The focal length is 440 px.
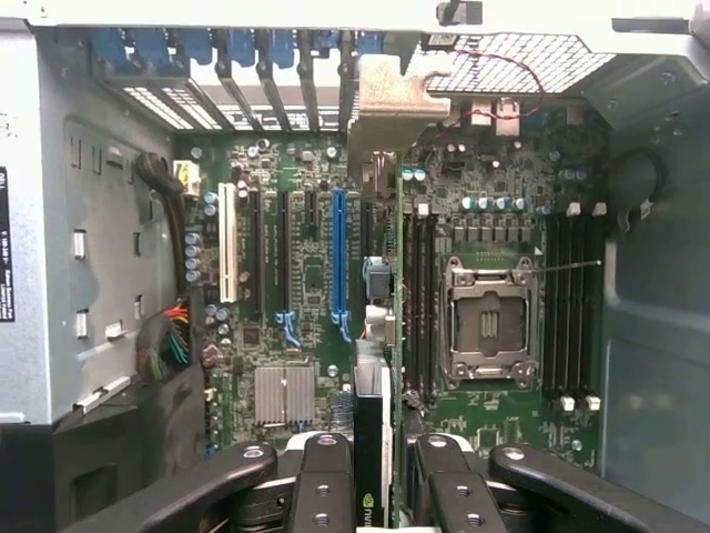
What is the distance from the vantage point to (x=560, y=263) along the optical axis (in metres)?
0.336

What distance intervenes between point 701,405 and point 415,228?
0.205 m

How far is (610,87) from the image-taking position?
0.849ft

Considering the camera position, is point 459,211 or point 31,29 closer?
point 31,29

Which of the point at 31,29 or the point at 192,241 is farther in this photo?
the point at 192,241

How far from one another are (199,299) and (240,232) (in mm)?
57

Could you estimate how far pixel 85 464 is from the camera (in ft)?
0.638

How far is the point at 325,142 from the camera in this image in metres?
0.326

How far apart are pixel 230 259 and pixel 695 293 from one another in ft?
0.973

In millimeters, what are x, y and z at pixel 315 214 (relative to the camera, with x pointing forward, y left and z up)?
(323, 28, 42)

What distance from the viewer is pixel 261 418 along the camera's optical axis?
32.7 centimetres

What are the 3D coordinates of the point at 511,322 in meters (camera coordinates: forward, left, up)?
(0.337, -0.122, -0.039)

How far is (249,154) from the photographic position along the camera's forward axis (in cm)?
32.4

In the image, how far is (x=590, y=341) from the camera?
0.339 m

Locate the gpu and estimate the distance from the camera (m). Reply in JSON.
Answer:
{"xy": [372, 426], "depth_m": 0.120}

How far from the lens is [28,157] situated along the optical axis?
0.586 ft

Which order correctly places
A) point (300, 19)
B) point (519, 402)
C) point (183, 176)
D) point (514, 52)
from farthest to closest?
point (519, 402)
point (183, 176)
point (514, 52)
point (300, 19)

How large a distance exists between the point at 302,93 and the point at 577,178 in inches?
8.64

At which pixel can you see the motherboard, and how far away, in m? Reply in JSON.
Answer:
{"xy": [288, 334], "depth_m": 0.318}
